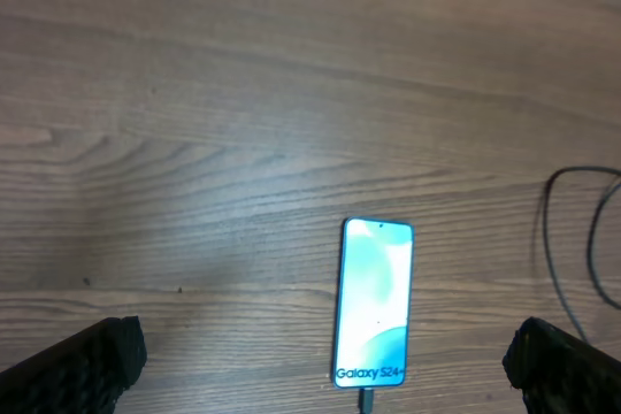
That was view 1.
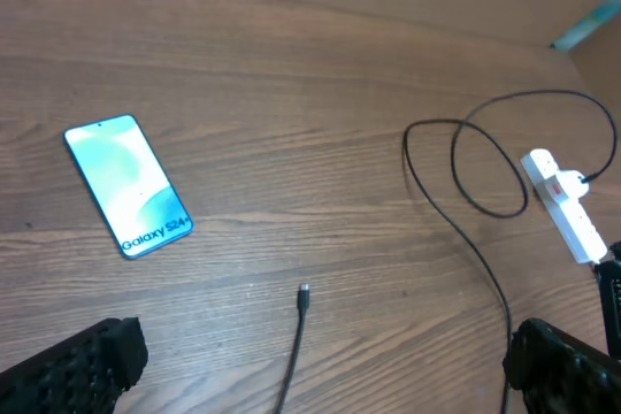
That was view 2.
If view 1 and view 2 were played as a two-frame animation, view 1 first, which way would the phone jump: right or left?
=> left
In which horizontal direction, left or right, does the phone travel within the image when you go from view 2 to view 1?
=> right
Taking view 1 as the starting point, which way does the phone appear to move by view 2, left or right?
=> left
